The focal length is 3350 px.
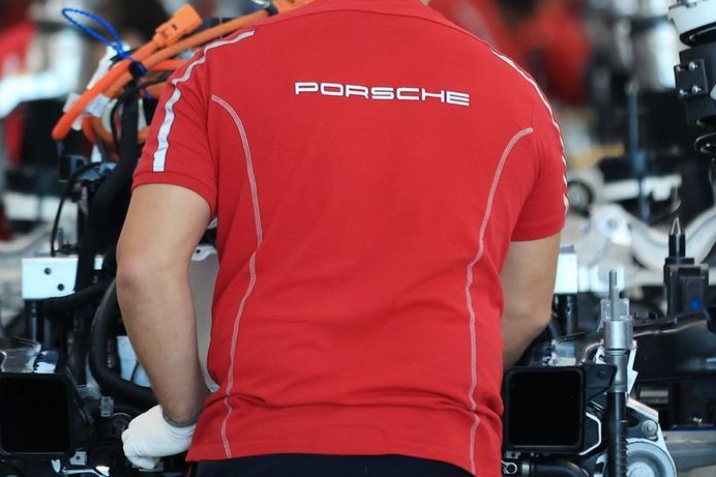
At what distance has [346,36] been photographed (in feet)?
18.8

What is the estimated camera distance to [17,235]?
40.7 feet

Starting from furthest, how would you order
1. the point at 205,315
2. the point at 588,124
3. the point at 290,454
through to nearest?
the point at 588,124
the point at 205,315
the point at 290,454

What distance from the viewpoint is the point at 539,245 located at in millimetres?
6272

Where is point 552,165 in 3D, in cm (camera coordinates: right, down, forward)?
(35, -13, 605)

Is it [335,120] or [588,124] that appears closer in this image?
[335,120]

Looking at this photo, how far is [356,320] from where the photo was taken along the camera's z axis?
5.56 meters

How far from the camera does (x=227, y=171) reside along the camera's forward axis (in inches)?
224

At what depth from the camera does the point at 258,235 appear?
18.6 ft

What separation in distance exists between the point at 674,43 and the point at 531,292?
794 cm

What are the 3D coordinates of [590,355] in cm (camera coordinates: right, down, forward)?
(51, 26, 731)

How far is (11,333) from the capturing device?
31.9 feet

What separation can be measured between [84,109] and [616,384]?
1788mm

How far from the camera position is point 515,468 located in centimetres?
700

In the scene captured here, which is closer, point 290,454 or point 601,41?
point 290,454

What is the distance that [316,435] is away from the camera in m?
5.47

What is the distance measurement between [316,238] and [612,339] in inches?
57.6

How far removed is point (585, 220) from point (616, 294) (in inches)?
157

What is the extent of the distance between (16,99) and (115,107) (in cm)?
520

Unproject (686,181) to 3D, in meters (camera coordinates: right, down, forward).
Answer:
(1.18, -0.20, 12.05)

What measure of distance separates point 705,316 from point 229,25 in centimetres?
132

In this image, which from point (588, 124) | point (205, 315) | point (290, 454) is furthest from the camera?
point (588, 124)

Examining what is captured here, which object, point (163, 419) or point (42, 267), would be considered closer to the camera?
point (163, 419)
